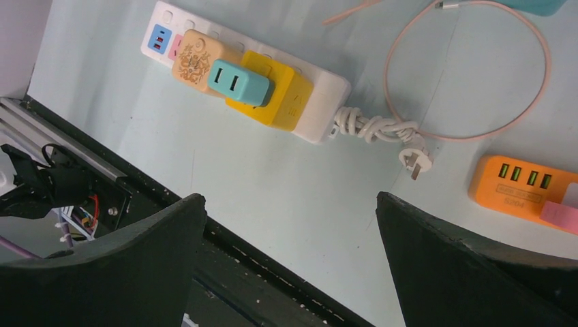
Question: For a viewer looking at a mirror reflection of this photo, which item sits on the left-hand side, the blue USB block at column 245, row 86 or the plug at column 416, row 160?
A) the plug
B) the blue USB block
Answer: A) the plug

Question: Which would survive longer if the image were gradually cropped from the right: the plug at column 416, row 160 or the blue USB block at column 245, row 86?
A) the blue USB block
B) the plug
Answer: A) the blue USB block

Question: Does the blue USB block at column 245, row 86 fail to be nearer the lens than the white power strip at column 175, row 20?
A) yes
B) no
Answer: B) no

